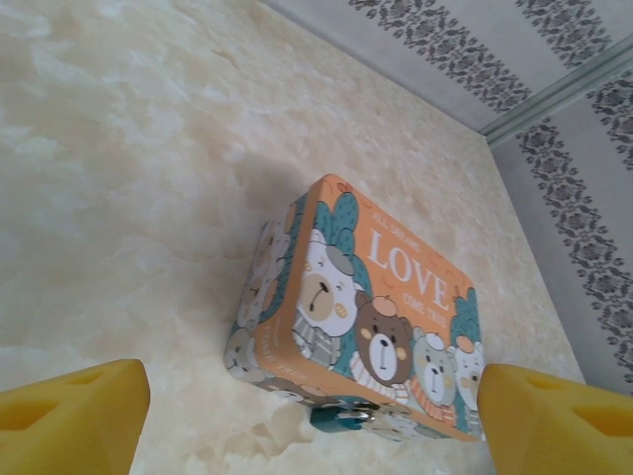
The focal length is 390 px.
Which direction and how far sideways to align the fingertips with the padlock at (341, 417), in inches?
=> right by 0.7 inches
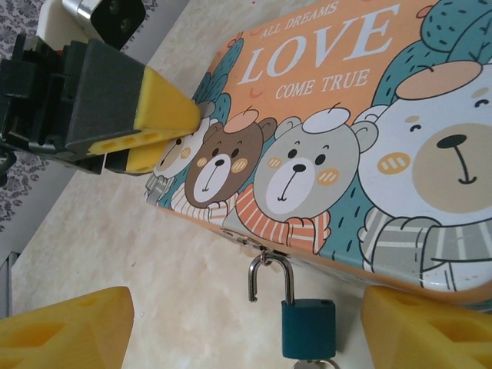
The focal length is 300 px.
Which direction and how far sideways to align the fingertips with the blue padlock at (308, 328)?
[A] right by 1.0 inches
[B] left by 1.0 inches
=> A
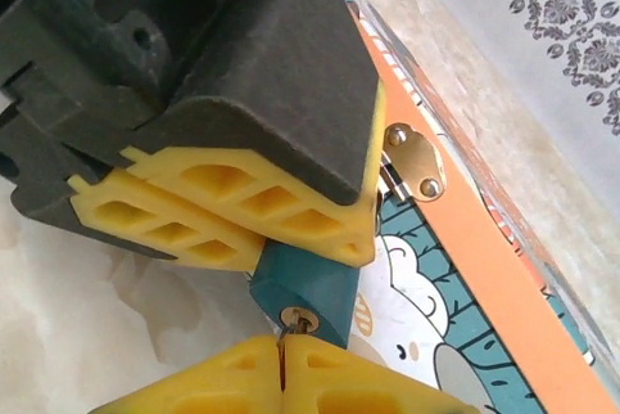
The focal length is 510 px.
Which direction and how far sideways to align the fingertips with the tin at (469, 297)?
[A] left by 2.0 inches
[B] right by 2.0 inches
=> B
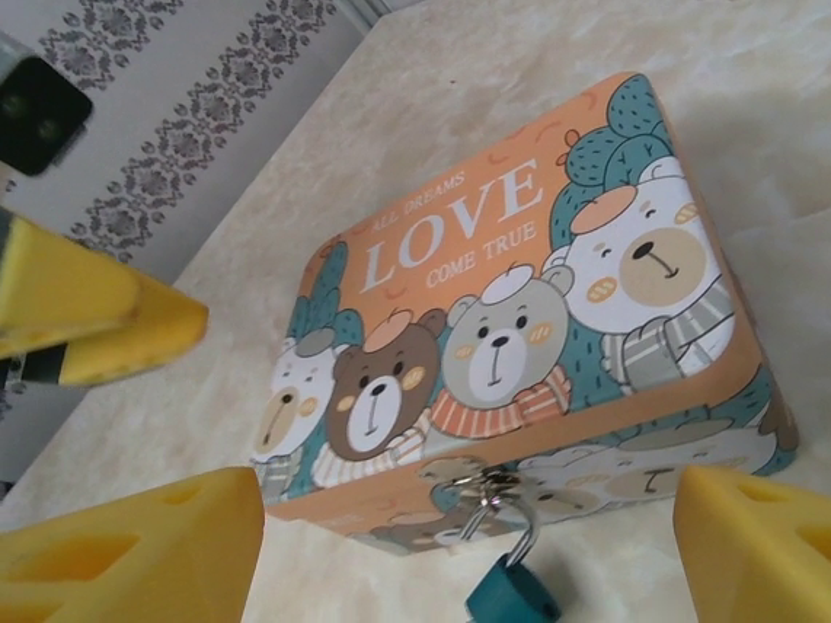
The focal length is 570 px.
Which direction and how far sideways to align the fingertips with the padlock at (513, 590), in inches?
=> right by 0.5 inches
